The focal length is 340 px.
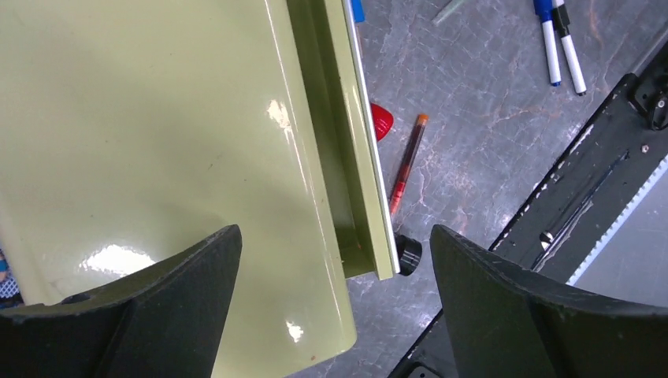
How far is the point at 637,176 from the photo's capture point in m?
0.43

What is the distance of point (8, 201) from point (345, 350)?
17.8cm

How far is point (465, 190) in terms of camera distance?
395mm

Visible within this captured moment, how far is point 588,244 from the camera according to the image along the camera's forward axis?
434 millimetres

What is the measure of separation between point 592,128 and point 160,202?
473 millimetres

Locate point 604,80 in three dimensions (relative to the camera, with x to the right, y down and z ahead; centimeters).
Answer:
(31.7, -13.1, 40.4)

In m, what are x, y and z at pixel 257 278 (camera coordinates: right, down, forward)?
(-0.043, 0.046, 0.177)

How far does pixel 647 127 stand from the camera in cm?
42.1

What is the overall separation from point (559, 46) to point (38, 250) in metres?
0.49

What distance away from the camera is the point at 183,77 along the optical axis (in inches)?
6.10

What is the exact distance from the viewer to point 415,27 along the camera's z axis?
0.35m

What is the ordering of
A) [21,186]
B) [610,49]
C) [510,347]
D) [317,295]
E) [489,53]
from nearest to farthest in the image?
1. [510,347]
2. [21,186]
3. [317,295]
4. [489,53]
5. [610,49]

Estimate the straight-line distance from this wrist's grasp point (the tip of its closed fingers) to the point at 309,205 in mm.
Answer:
38

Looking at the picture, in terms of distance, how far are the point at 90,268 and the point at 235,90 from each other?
10.5 cm

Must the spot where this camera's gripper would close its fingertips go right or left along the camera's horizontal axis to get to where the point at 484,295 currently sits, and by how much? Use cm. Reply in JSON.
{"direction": "right", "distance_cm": 4.2}

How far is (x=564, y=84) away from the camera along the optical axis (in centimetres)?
39.5

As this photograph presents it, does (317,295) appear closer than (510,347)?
No

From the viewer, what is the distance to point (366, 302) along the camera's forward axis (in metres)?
0.40

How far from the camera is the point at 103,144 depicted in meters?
0.15

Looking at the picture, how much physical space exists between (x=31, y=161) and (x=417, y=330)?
397 millimetres

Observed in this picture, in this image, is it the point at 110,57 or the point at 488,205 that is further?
the point at 488,205

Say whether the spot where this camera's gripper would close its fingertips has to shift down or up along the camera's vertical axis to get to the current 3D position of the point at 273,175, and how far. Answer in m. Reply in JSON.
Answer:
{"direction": "up", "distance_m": 0.026}

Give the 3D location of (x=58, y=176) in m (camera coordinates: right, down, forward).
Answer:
(-0.120, -0.006, 0.144)

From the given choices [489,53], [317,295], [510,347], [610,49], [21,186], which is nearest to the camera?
[510,347]

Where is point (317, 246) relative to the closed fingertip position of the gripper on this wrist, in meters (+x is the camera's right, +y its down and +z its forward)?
(-0.010, 0.012, 0.038)

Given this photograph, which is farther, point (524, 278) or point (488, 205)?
point (488, 205)

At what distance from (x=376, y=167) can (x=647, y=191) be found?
0.44 meters
